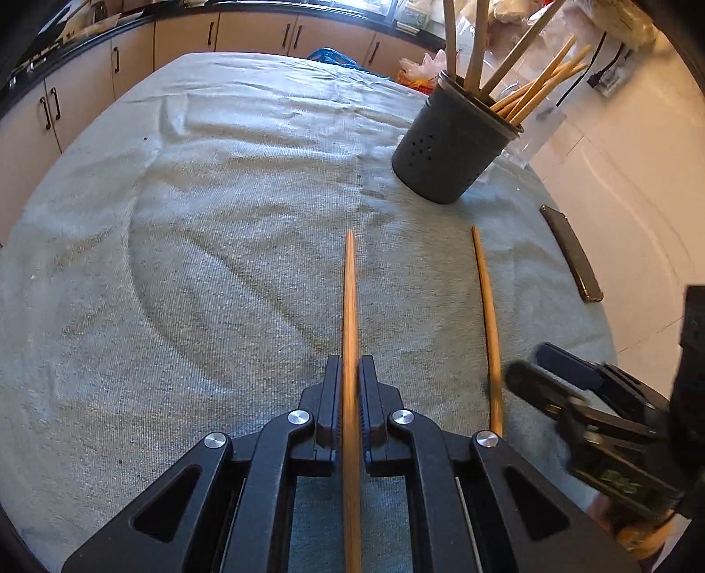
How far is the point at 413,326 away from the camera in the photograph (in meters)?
0.15

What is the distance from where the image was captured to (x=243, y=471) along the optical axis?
0.06 meters

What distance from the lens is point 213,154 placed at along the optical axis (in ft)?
0.55

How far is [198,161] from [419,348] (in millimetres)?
198

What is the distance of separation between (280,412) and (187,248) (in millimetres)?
100

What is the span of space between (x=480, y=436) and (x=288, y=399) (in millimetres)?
83

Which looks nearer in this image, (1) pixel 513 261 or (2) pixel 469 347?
(2) pixel 469 347

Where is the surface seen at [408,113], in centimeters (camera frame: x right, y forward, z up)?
(8.1, 31.3, 25.2)

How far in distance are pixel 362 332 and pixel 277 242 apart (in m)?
0.07

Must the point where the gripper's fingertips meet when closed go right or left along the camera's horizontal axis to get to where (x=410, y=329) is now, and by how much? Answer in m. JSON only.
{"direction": "right", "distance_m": 0.034}

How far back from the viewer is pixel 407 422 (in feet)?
0.25

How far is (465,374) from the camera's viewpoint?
0.15 metres

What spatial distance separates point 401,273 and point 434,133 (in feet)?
0.37

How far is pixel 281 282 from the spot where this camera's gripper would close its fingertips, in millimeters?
55

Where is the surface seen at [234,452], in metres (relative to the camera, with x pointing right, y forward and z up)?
(-0.034, 0.064, -0.046)

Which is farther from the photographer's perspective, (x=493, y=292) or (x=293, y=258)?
(x=493, y=292)

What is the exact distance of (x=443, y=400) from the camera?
5.43 inches

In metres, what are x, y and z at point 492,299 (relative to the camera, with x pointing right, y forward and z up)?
(0.106, 0.183, -0.004)

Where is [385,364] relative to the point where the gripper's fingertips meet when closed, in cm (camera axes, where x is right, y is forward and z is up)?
(1.8, 0.7, -0.2)

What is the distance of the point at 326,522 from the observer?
0.09 m

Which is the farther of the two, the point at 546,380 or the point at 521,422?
the point at 521,422

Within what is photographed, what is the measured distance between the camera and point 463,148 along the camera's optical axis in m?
0.17

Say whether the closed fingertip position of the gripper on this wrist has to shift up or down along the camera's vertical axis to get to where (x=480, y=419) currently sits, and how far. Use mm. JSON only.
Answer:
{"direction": "down", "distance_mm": 42}

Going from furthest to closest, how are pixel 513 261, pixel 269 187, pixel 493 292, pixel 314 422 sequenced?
pixel 513 261 → pixel 493 292 → pixel 269 187 → pixel 314 422

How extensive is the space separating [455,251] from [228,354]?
0.567 ft

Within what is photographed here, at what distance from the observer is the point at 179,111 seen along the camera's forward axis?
0.597 ft

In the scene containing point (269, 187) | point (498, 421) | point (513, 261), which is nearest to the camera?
point (498, 421)
